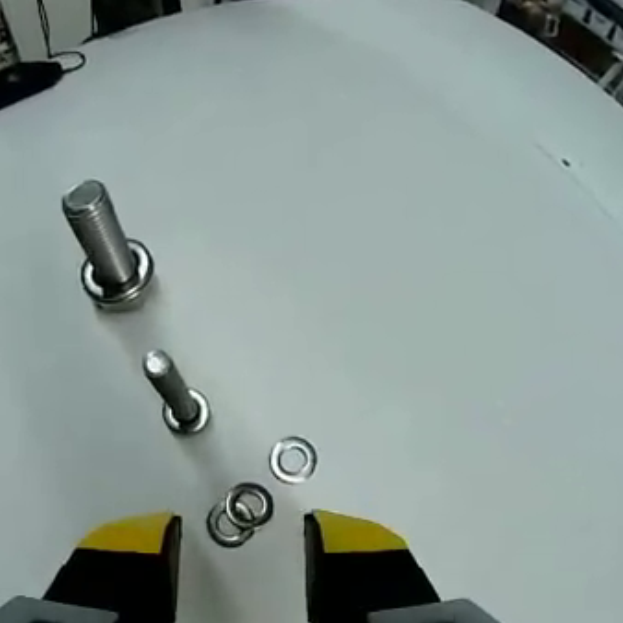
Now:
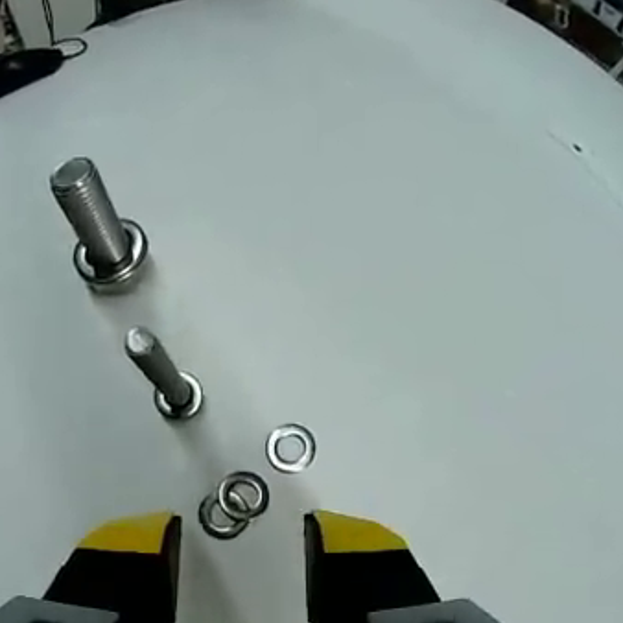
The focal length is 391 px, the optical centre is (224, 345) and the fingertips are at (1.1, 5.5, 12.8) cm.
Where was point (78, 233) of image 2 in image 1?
[86, 252]
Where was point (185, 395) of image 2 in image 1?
[192, 411]
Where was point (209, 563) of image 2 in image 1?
[214, 570]
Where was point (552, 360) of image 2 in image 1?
[539, 372]
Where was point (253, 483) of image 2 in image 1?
[258, 493]
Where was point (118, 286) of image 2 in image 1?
[125, 305]
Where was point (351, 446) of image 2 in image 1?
[350, 456]
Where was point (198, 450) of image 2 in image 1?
[204, 464]
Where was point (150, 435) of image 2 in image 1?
[156, 449]
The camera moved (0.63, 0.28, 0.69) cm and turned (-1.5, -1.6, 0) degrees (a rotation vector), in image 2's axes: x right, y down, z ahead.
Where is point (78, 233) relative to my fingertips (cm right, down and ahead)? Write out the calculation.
Same point in image 1: (86, 252)
Lens distortion: too large to triangulate
Depth ≈ 15.0 cm
Right of the camera ≈ -6.1 cm
Down from the camera ≈ -4.7 cm
Offset = (right, down, depth) - fingertips = (-6.1, -4.7, 15.0) - (1.1, 5.5, 12.8) = (-7.2, -10.2, 2.2) cm
Would closing now pinch that exact spot? no
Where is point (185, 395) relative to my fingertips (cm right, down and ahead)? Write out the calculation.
Same point in image 1: (192, 411)
Lens distortion: small
Corrected for the turn = (192, 411) rotated by (1.5, 1.6, 0) degrees = (203, 400)
Shift in x = 203 - 185 = 18 px
Pixels from centre = 203 - 224 = -21 px
Depth = (focal length · move right - pixels from centre · move ahead) / shift = (391 · 0.63 - (-21) · 0.69) / 18 = (246.33 - (-14.49)) / 18 = 260.82 / 18 = 14.5 cm
Right of the camera = (x - centre x) · depth / focal length = (185 - 224) · 14.5 / 391 = -1.4 cm
Down from the camera = (y - centre y) · depth / focal length = (395 - 345) · 14.5 / 391 = 1.9 cm
Offset = (right, down, depth) - fingertips = (-1.4, 1.9, 14.5) - (1.1, 5.5, 12.8) = (-2.5, -3.6, 1.7) cm
Would closing now pinch that exact spot? no
